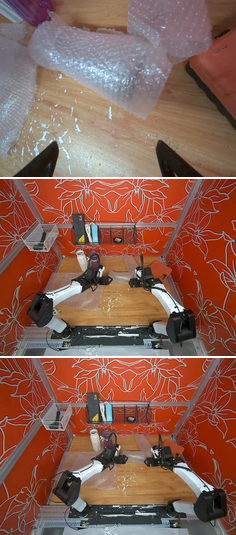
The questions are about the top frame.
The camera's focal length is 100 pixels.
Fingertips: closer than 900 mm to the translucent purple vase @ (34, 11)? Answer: yes
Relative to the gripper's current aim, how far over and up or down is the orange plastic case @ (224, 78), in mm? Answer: Translate 175 mm to the right and 32 mm up.
